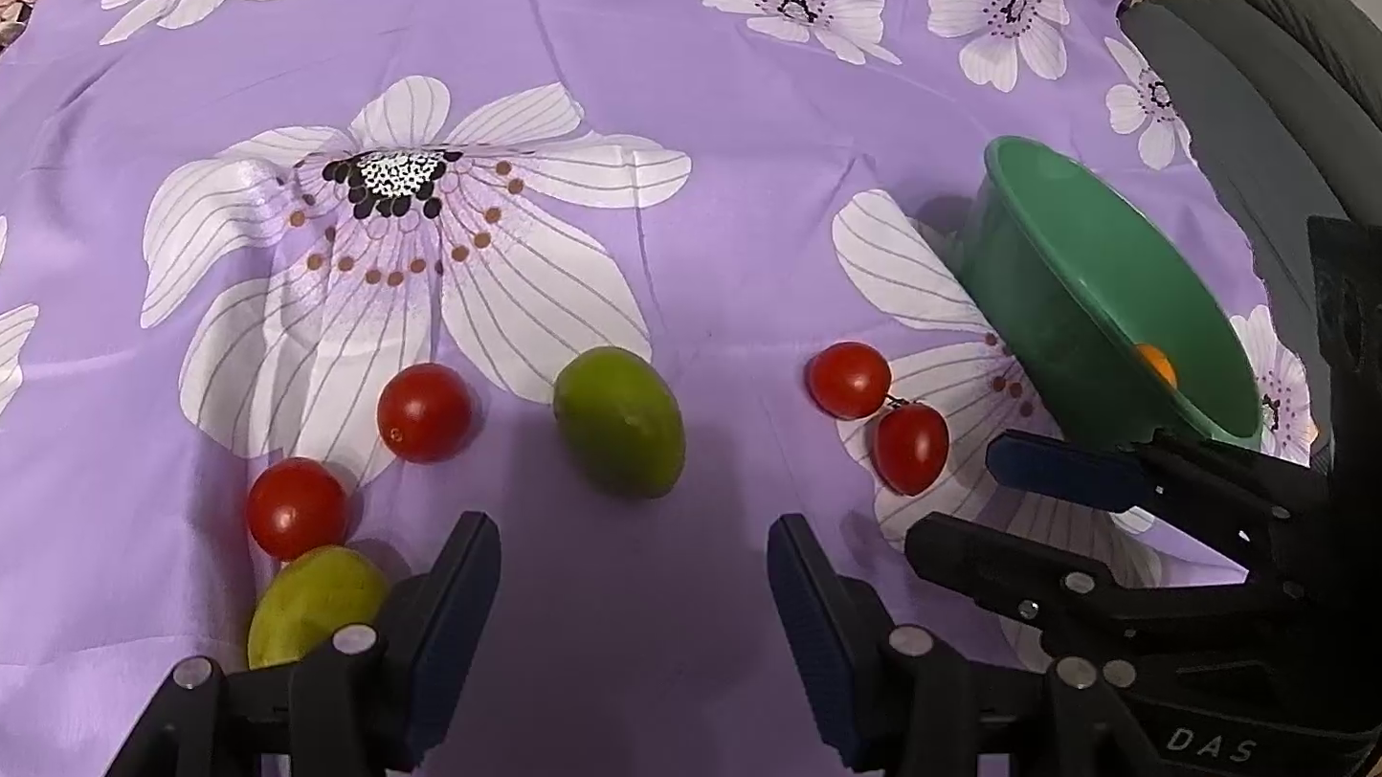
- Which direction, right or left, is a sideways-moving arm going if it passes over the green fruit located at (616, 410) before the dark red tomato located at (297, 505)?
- left
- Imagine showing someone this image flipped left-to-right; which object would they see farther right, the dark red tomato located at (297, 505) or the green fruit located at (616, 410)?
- the dark red tomato
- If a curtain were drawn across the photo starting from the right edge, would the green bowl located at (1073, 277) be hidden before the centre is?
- yes
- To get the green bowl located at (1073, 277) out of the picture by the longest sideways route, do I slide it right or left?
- left
